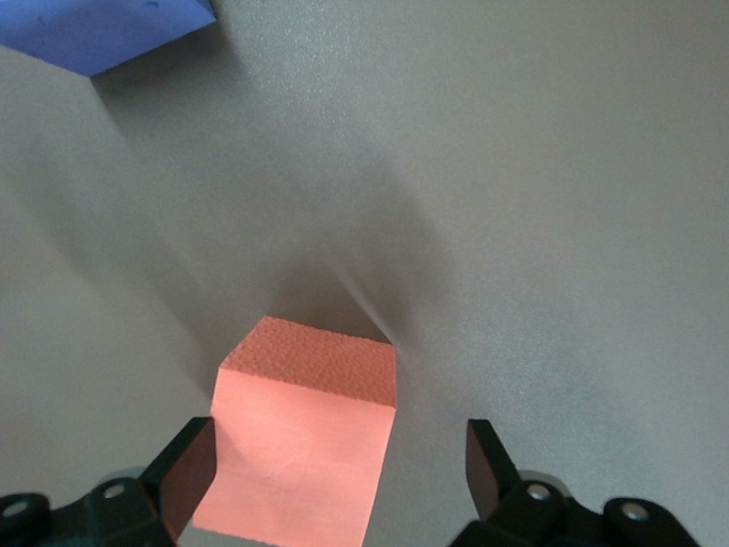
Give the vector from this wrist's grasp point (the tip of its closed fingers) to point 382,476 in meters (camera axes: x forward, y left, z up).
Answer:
(0.050, -0.017, -0.035)

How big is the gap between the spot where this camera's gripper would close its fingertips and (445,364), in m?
0.063

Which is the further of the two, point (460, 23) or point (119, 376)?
point (119, 376)

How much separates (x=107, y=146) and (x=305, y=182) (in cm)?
8.6

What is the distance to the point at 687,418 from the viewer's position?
203 millimetres

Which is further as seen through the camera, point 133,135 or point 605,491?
point 605,491

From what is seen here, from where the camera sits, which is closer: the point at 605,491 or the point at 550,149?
the point at 550,149

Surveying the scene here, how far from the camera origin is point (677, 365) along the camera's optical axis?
0.648 ft

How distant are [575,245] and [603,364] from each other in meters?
0.057

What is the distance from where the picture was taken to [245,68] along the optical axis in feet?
0.584

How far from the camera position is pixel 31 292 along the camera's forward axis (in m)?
0.201

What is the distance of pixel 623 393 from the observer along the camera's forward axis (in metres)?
0.201

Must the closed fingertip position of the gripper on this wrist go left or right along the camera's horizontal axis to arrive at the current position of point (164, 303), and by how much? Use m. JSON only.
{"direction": "left", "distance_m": 0.082}

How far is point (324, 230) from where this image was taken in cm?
19.0

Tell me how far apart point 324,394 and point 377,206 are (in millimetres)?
84

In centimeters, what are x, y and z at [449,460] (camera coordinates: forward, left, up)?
(21.1, -3.9, -8.8)

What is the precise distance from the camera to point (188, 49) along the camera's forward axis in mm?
177

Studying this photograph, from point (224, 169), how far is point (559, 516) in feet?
0.554

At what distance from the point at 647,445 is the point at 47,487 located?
296mm

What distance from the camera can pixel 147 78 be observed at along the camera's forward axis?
0.180m

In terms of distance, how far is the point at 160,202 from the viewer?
190 mm

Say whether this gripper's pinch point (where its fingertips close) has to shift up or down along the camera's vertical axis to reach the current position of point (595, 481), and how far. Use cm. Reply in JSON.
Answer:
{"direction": "down", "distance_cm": 3.6}

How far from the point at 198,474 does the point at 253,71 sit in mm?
151

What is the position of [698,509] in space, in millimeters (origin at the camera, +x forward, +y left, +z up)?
(212, -160, -112)

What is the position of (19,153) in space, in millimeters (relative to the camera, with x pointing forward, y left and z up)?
(188, 150, 54)
